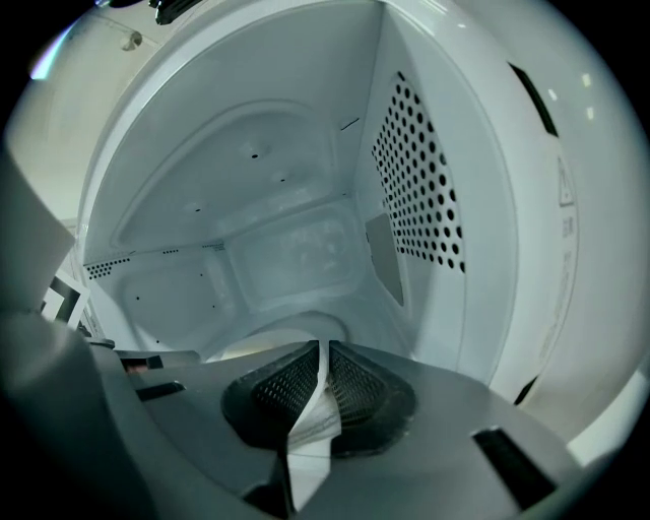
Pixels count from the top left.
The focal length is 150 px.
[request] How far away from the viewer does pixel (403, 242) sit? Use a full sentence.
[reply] The estimated depth of pixel (403, 242) from the camera is 7.9 centimeters.
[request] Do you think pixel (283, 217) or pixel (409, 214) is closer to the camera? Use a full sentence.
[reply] Between pixel (283, 217) and pixel (409, 214), the one more in the foreground is pixel (409, 214).
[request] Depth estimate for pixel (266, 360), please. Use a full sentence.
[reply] The camera sees pixel (266, 360) at a depth of 7.4 centimeters.
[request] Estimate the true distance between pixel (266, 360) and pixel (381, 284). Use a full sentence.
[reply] As the crow flies, pixel (266, 360) to pixel (381, 284) is 14.5 centimeters.
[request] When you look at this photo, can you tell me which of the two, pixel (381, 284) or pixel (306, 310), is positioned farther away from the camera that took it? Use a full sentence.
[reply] As for pixel (381, 284) and pixel (306, 310), the farther away is pixel (306, 310).
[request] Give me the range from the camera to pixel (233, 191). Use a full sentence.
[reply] Looking through the camera, pixel (233, 191) is about 15.2 centimeters away.
